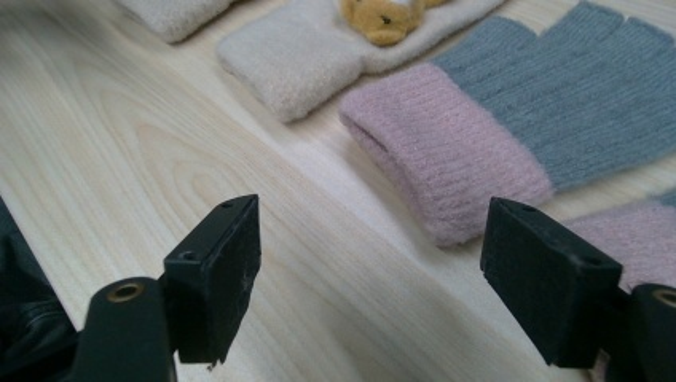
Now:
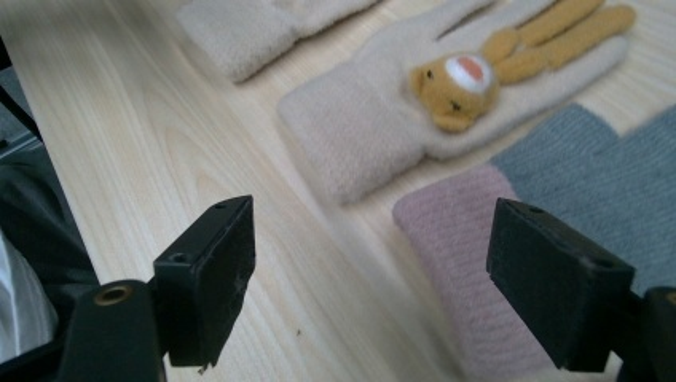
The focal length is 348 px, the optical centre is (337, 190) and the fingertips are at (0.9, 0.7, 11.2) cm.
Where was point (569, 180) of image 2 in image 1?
[499, 67]
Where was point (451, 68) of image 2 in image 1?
out of view
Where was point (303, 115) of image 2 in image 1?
[241, 48]
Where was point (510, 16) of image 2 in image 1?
out of view
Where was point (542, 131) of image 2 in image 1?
[469, 38]
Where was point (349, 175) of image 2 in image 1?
[292, 88]
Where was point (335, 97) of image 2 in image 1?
[272, 31]
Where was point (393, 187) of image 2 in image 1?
[334, 103]
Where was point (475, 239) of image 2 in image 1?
[422, 118]
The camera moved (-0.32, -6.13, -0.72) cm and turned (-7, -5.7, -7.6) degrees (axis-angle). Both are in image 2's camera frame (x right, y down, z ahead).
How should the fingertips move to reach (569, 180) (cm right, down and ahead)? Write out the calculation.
Match in image 1: (499, 67)
Lens distortion: small
With the camera's turn undone = (499, 67) rotated by (7, 5.7, 7.6) degrees = (573, 36)
Shift in y = 36 - 180 = -144 px
Pixels from centre = 36 - 190 = -154 px
Depth = (focal length * move down - pixels from centre * move ahead) / shift = (348 * (-6.13) - (-154) * (-0.72)) / (-144) = (-2133.24 - 110.88) / (-144) = -2244.12 / (-144) = 15.6 cm
Right of the camera = (x - centre x) * depth / focal length = (569 - 337) * 15.6 / 348 = 10.4 cm
Down from the camera = (y - centre y) * depth / focal length = (180 - 190) * 15.6 / 348 = -0.4 cm
From the fingertips = (right, down, depth) - fingertips = (10.4, -0.4, 15.6) - (0.9, 0.7, 11.2) = (9.5, -1.1, 4.4) cm
Between the fingers? no
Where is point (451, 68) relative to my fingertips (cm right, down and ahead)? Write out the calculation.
Match in image 1: out of view, so can't triangulate
Depth ~ 16.6 cm
Right of the camera = (x - centre x) * depth / focal length = (451 - 337) * 16.6 / 348 = 5.4 cm
Down from the camera = (y - centre y) * depth / focal length = (68 - 190) * 16.6 / 348 = -5.8 cm
From the fingertips = (right, down, depth) - fingertips = (5.4, -5.8, 16.6) - (0.9, 0.7, 11.2) = (4.5, -6.5, 5.4) cm
Between the fingers? no
